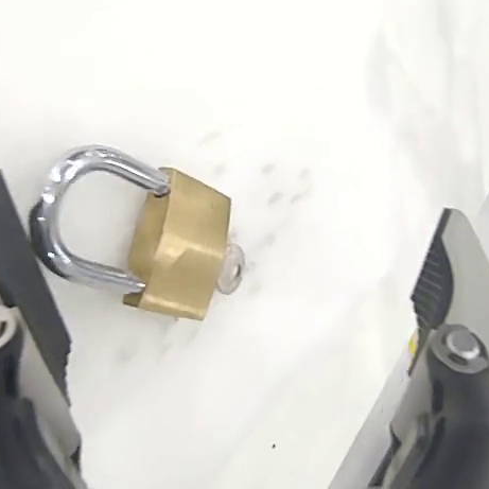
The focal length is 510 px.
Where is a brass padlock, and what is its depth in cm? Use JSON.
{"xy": [181, 257], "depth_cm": 16.2}
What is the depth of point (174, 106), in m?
0.17
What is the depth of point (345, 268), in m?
0.28
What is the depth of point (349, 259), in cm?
28.5
